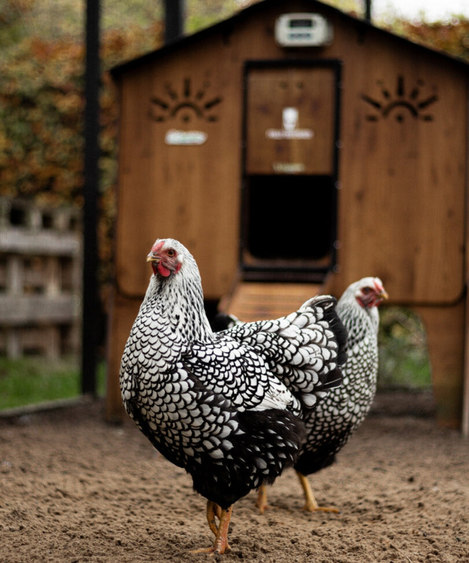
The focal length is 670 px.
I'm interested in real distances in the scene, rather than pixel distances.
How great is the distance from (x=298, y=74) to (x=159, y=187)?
130 centimetres

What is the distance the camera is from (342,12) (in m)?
4.75

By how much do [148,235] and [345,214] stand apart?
4.77 feet

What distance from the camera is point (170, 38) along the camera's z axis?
609 centimetres

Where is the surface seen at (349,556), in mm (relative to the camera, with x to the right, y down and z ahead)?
(420, 998, 2432)

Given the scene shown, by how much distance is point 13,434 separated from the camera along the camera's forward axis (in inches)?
179

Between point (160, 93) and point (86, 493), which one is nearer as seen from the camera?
point (86, 493)

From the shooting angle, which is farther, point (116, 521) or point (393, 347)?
point (393, 347)

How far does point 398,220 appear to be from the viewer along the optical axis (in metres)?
4.80

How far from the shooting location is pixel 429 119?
4793 mm

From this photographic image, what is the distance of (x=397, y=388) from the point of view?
6.67 metres

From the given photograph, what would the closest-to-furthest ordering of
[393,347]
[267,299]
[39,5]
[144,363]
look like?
[144,363] → [267,299] → [393,347] → [39,5]

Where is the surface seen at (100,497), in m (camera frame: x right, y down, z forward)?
(-0.63, 1.02, 3.18)

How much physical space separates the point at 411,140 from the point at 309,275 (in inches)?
48.2

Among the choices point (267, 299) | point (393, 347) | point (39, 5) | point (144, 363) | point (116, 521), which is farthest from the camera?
point (39, 5)

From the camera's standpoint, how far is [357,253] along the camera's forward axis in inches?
189

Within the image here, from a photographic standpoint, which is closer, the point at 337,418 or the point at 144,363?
the point at 144,363

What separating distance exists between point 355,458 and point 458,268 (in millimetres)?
1611

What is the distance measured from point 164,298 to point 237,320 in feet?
2.65

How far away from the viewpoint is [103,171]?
25.8ft

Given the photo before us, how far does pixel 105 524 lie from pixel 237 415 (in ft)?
2.87

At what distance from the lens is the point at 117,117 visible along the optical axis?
16.6 ft

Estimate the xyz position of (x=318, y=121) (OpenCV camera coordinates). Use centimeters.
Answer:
(61, -115, 482)
